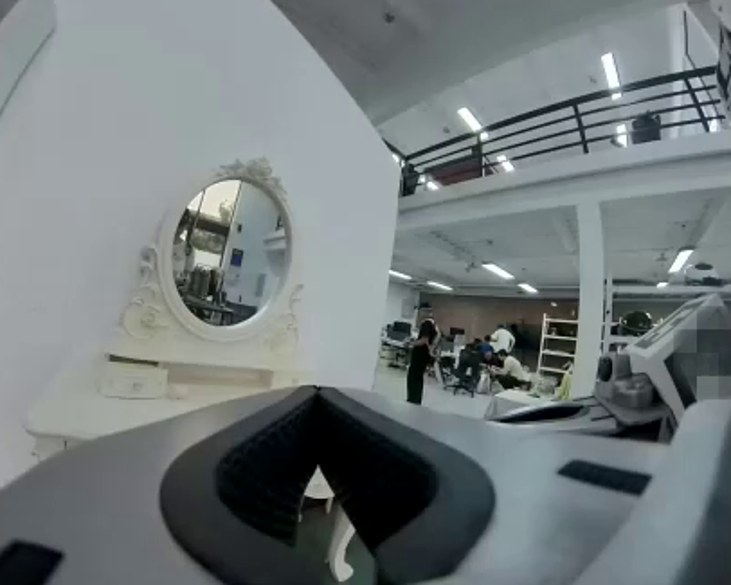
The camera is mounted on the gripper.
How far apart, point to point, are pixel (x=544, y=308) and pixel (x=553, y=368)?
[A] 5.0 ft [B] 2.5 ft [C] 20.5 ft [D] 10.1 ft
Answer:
A
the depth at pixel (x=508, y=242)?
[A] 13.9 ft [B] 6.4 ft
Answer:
A
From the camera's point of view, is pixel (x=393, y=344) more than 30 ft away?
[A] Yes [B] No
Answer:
B
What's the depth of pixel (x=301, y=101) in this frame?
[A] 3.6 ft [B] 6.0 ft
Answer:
A
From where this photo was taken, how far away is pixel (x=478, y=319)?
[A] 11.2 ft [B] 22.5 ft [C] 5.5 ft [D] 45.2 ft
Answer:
B
